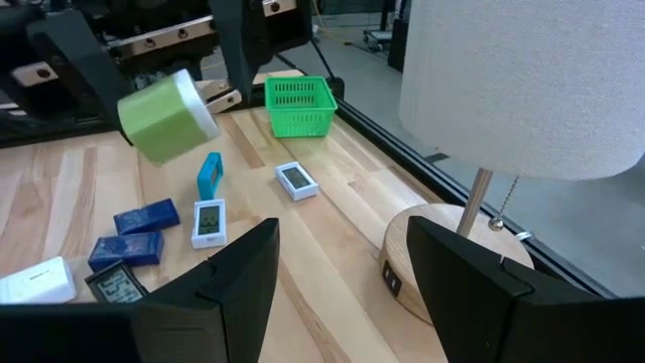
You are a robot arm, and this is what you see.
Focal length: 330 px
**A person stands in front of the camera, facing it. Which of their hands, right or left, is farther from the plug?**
Left

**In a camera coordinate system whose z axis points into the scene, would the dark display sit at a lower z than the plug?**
No

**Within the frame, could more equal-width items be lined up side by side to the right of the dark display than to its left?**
Yes

